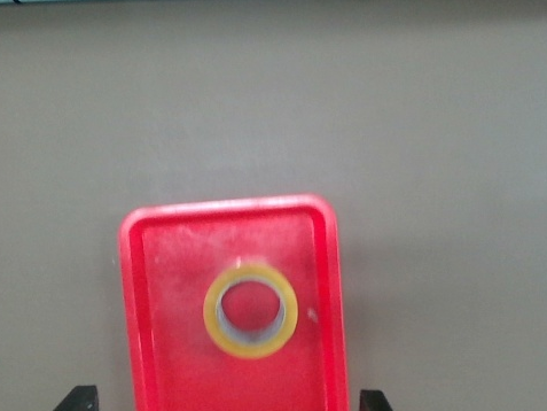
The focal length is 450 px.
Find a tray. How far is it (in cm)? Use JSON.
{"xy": [167, 409], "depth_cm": 58.0}
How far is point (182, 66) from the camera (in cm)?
55.3
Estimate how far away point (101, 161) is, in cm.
55.8
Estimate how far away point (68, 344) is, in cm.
57.3
